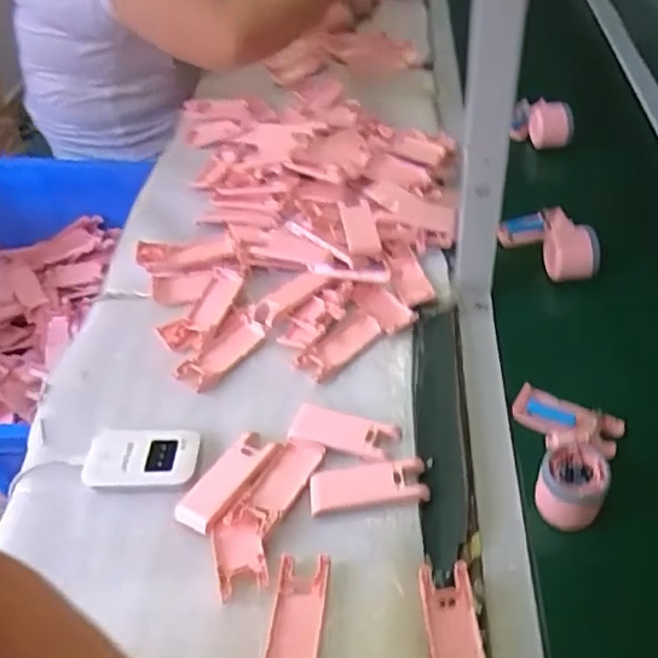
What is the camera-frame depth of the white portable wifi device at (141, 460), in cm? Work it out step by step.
Edges: (84, 460), (198, 460)
Real size parallel to the image plane ≈ 10.5 cm
Size in pixels = 198 − 84 = 114 px
Focal length ≈ 680 px
Depth = focal length × real size ÷ size in pixels = 680 × 10.5 ÷ 114 = 62.6 cm
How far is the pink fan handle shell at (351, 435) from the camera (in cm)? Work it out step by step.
Edges: (296, 414), (398, 441)
Real size parallel to the image plane ≈ 10.1 cm
Size in pixels = √((398 − 296)² + (441 − 414)²) = 106 px
Depth = focal length × real size ÷ size in pixels = 680 × 10.1 ÷ 106 = 64.8 cm
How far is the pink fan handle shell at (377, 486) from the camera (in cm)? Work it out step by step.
Edges: (310, 504), (429, 488)
Real size parallel to the image plane ≈ 10.7 cm
Size in pixels = √((429 − 310)² + (504 − 488)²) = 120 px
Depth = focal length × real size ÷ size in pixels = 680 × 10.7 ÷ 120 = 60.6 cm
